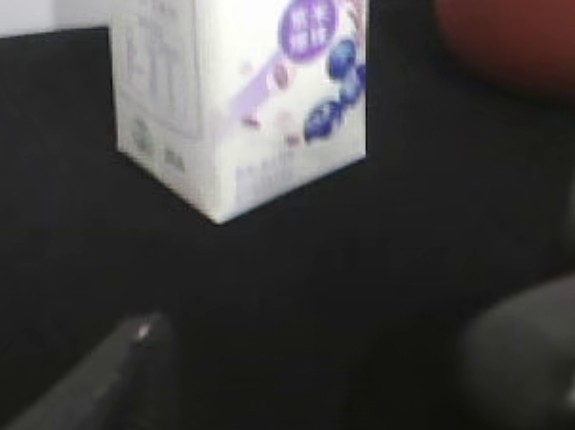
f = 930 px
the spot at pixel [349, 172] depth estimate (inches): 10
sensor-to-spot at pixel [105, 358] distance (inches): 4
closer to camera (the spot at pixel [107, 356] vs the spot at pixel [164, 153]): spot at pixel [107, 356]
farther one between the spot at pixel [218, 99] and the spot at pixel [360, 417]: spot at pixel [218, 99]
depth at the spot at pixel [444, 229] (inches): 9
measured distance the spot at pixel [164, 153] to the spot at pixel [349, 172] (inches): 2
